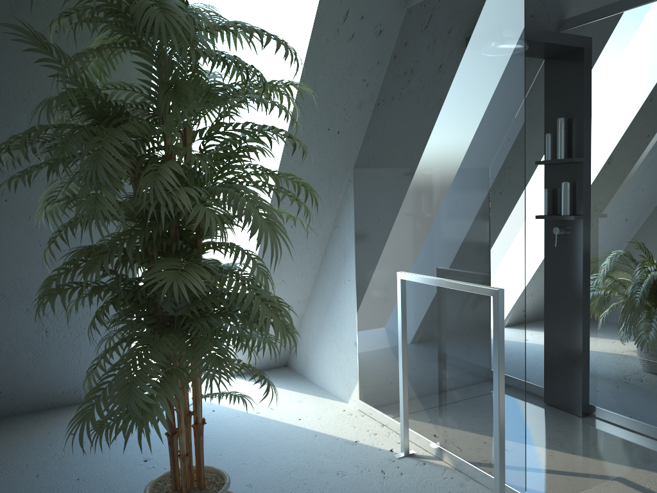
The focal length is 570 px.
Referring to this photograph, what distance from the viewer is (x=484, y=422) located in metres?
2.33

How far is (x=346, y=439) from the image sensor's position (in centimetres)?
285

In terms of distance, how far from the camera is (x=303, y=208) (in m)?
3.17

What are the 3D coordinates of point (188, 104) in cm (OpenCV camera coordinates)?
(-40, -40, 162)

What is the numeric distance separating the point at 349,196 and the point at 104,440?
1.82 meters

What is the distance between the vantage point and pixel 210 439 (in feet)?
9.52

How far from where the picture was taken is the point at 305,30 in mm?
2550

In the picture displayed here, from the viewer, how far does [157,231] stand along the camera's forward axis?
1.82 m

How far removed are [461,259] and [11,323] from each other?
7.35 feet

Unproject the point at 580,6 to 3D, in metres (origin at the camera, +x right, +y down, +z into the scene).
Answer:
(1.34, -1.28, 3.03)

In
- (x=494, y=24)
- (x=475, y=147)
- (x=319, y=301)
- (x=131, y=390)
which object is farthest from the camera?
(x=319, y=301)

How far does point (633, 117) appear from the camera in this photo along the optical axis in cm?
273

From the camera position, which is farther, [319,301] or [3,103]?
[319,301]

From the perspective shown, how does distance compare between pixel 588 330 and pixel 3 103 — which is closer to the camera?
pixel 3 103

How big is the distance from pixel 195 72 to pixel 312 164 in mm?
1171

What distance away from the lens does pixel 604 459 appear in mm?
2557

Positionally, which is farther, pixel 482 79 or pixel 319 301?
pixel 319 301

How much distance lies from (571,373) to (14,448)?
293cm

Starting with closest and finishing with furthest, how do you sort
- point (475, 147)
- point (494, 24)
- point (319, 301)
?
point (494, 24), point (475, 147), point (319, 301)

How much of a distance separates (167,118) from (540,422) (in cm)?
244

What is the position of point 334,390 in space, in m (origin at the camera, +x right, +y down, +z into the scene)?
(0.04, 0.88, 3.49)

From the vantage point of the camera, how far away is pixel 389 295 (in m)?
2.89

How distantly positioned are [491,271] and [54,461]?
7.25 feet
